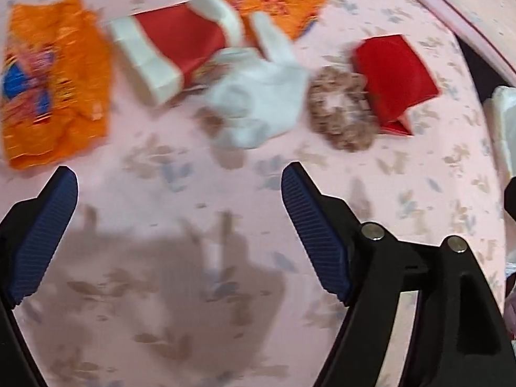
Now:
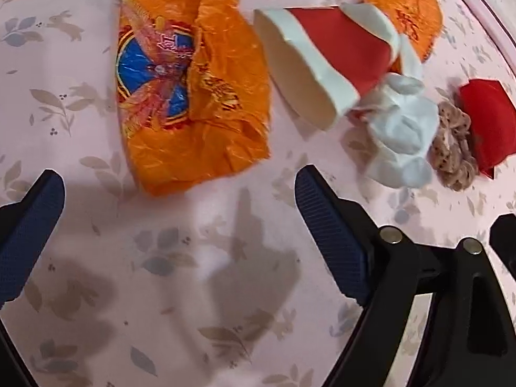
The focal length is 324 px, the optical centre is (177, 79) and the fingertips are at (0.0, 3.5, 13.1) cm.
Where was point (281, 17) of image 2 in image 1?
[122, 22]
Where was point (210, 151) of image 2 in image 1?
[56, 134]
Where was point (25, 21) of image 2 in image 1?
out of view
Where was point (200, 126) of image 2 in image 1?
[52, 118]
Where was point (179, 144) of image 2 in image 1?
[41, 133]
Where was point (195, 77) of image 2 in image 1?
[53, 83]
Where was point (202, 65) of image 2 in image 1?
[57, 73]
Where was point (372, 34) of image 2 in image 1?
[205, 18]
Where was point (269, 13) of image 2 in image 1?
[113, 21]
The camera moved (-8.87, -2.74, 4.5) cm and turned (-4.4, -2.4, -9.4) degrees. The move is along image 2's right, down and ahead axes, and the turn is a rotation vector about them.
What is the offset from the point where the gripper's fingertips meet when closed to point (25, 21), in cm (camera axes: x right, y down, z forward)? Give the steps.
In image 1: out of view, so can't triangulate
Depth ≈ 20.5 cm
Right of the camera ≈ -10.5 cm
Down from the camera ≈ -4.0 cm
Offset = (right, down, depth) - fingertips = (-10.5, -4.0, 20.5) - (0.0, 3.5, 13.1) = (-10.5, -7.5, 7.4) cm
Between the fingers? no
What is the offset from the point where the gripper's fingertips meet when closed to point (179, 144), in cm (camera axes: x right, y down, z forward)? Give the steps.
In image 1: (41, 133)
Lens distortion: too large to triangulate
Depth ≈ 16.2 cm
Right of the camera = (x - centre x) · depth / focal length = (179 - 177) · 16.2 / 324 = 0.1 cm
Down from the camera = (y - centre y) · depth / focal length = (144 - 79) · 16.2 / 324 = 3.2 cm
Offset = (right, down, depth) - fingertips = (0.1, 3.2, 16.2) - (0.0, 3.5, 13.1) = (0.1, -0.3, 3.1) cm
Between the fingers? no
